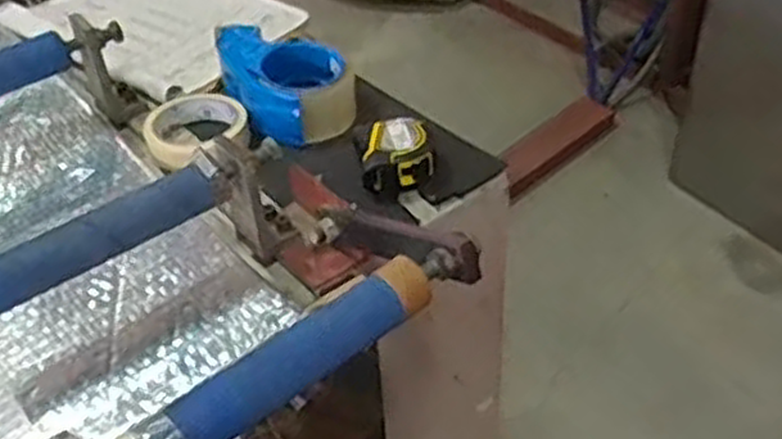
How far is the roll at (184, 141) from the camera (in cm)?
81.6
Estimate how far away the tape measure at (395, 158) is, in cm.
76.1
